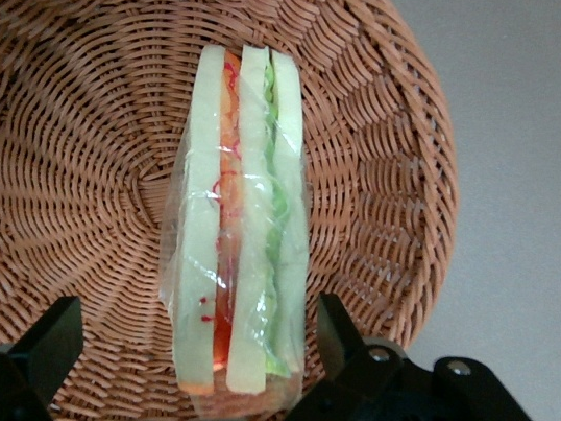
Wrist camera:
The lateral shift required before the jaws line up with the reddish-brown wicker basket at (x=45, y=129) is 10.7 cm left.
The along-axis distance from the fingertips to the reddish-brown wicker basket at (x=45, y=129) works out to 7.7 cm.
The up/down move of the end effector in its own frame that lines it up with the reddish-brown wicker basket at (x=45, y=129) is 6.7 cm up.
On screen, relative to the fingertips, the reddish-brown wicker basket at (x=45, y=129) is higher.
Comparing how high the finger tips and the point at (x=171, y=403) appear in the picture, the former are higher.
